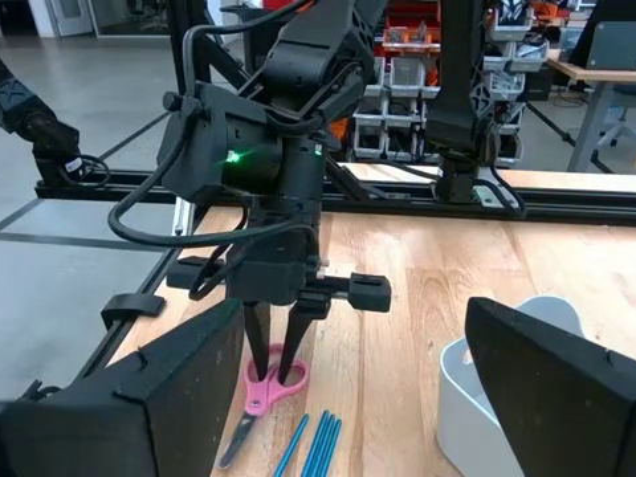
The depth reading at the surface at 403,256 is 0.53 metres.
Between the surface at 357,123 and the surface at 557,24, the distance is 0.99 metres.
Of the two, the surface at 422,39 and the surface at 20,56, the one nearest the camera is the surface at 422,39.
